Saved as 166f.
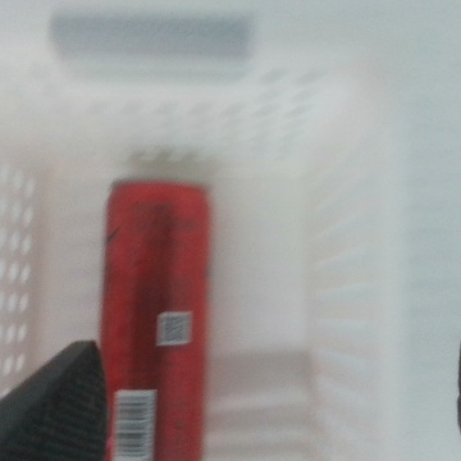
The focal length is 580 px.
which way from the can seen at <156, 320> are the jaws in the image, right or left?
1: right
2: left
1: right
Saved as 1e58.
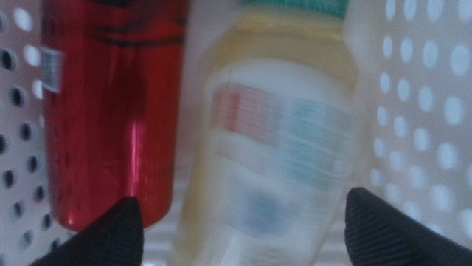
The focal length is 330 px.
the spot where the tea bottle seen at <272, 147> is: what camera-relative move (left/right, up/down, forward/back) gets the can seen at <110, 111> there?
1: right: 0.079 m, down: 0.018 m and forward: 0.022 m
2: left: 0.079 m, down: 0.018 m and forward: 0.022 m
1: right: 0.079 m, down: 0.018 m and forward: 0.022 m
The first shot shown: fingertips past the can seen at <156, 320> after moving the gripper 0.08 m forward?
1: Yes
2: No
2: No
